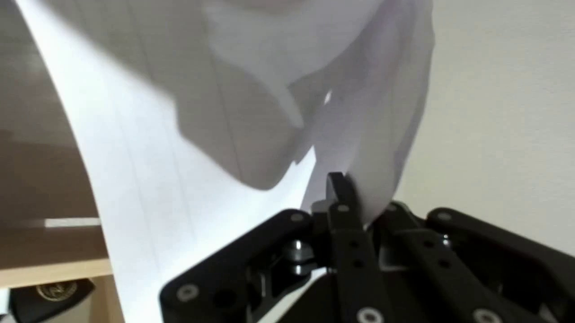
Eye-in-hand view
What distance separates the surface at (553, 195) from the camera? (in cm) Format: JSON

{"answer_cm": 90.3}

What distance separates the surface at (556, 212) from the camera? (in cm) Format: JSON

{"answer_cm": 89.9}

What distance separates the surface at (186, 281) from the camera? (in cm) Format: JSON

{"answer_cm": 8.8}

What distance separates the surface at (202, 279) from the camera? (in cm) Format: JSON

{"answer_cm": 8.8}

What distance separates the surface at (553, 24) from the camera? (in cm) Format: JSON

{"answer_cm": 89.0}

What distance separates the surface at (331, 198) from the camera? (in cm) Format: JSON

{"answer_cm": 14.7}

